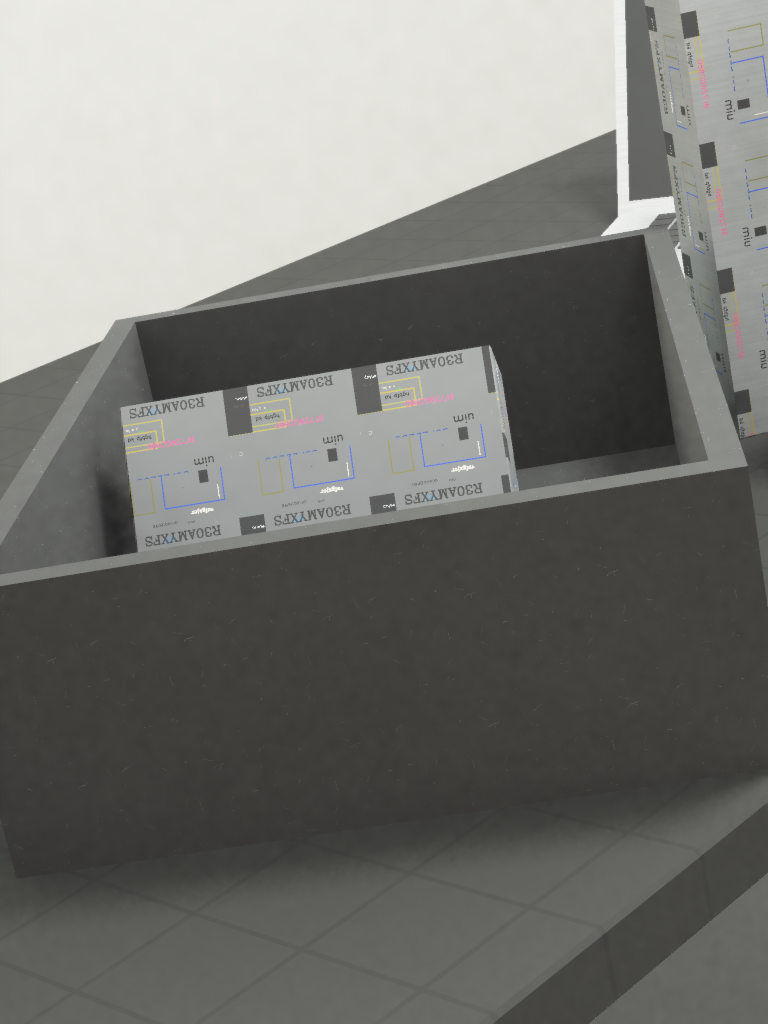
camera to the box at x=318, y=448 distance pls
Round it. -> 101 cm
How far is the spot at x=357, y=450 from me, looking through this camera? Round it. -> 101 cm
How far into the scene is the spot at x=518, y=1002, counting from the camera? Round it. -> 71 cm
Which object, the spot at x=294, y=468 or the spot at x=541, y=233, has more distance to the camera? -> the spot at x=541, y=233
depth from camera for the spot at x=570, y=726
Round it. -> 82 cm
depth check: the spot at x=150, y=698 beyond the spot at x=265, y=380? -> no
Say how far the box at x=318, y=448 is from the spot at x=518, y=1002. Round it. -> 36 cm
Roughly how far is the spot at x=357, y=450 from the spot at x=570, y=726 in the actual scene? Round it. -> 23 cm
